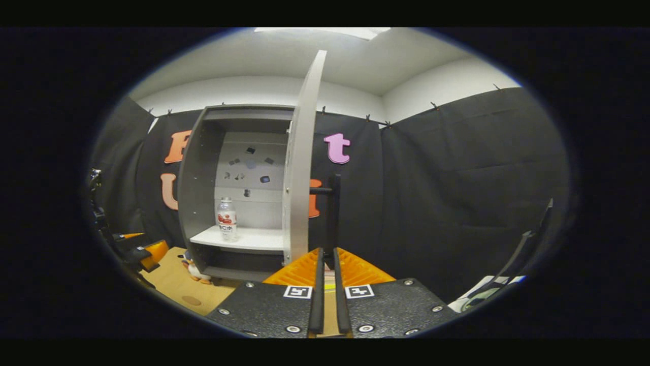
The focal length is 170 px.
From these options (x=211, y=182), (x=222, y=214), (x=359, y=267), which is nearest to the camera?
(x=359, y=267)

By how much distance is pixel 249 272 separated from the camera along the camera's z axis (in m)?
0.314

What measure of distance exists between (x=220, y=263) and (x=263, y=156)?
38.0 cm

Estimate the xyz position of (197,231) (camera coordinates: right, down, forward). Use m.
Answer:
(-0.296, 0.116, 0.272)

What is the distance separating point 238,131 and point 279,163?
17.8 cm

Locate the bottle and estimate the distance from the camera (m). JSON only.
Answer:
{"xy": [226, 219], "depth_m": 0.252}

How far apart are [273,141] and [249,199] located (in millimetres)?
217

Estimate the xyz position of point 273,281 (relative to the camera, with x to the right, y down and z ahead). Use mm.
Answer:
(-32, 64, 78)

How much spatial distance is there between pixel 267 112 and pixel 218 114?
0.387 ft

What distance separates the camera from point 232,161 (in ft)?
1.395

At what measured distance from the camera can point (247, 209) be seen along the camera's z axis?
43.5 centimetres

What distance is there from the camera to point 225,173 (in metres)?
0.415

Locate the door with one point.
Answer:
[300, 167]

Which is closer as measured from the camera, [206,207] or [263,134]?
[206,207]

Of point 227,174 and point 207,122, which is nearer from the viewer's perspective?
point 207,122

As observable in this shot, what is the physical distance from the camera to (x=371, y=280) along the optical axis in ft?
0.256

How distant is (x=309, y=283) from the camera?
0.078 metres

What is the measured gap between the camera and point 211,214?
0.364m

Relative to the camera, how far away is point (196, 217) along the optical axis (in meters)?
0.272
